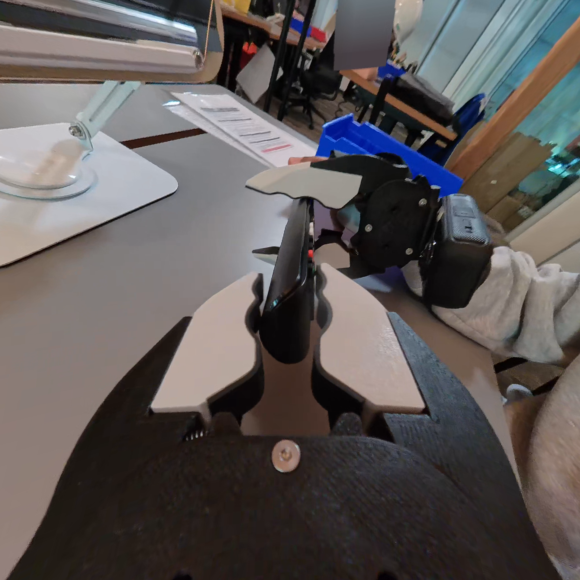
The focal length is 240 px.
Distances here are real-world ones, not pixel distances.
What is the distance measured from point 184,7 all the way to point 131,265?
0.736ft

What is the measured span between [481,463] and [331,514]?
1.38 inches

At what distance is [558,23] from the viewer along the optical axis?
12.193 feet

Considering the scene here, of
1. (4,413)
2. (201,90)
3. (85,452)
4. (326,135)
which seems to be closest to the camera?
(85,452)

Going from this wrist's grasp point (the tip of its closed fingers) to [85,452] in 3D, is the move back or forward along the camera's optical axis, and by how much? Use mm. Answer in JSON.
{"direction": "back", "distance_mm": 90}

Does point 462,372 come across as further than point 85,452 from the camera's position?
Yes

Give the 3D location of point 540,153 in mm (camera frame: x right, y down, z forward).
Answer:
(3226, -1750, 3129)

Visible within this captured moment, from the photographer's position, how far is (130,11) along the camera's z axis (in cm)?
16.9

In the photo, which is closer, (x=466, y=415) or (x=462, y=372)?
(x=466, y=415)

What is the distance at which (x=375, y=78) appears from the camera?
1400 millimetres

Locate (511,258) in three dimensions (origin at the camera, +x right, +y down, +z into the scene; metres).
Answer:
(0.290, -0.042, 0.318)

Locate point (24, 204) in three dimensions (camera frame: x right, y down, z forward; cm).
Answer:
(-24.0, -7.8, 22.0)

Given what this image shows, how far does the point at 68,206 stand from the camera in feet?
0.77

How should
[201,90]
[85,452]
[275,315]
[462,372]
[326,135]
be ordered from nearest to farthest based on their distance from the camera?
[85,452]
[275,315]
[462,372]
[326,135]
[201,90]

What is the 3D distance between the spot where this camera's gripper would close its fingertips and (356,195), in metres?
0.10

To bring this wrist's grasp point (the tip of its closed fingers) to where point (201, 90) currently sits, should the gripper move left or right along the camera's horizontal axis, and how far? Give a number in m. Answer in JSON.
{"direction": "left", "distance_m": 0.205}

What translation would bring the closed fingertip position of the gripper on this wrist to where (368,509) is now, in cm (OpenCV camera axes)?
(1.5, 4.8, -10.2)

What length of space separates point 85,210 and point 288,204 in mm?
262

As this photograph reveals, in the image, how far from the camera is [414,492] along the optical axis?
0.04 metres

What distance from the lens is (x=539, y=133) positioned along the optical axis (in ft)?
12.37

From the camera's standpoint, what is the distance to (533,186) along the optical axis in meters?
3.44

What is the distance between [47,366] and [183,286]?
4.23 inches

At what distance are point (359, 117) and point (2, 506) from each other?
3369 mm

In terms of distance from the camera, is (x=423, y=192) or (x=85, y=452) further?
(x=423, y=192)

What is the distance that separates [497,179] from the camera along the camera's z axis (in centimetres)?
343.6

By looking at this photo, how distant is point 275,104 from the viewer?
3335 millimetres

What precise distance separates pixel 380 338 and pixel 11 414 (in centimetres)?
20.6
